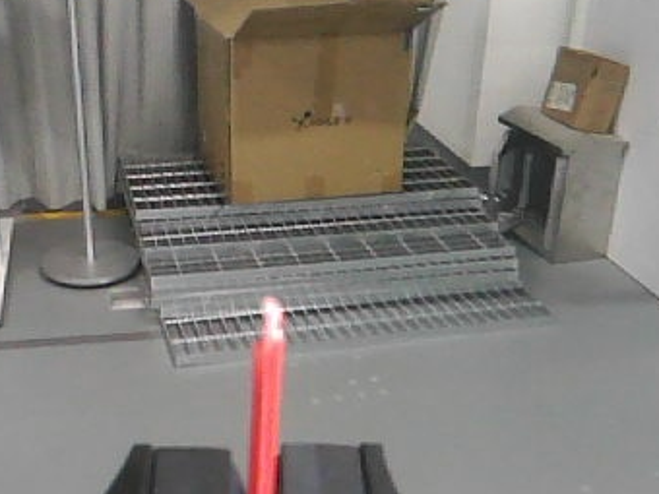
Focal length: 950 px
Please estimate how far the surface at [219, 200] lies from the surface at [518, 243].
0.93 metres
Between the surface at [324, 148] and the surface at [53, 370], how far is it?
0.90 metres
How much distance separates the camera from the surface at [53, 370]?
2.10 metres
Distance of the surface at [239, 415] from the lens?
1.97 metres
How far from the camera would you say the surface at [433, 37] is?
3.13 metres
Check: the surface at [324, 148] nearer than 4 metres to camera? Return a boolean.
True
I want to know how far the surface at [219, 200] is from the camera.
2.56 metres
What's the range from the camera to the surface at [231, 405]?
2.01 metres
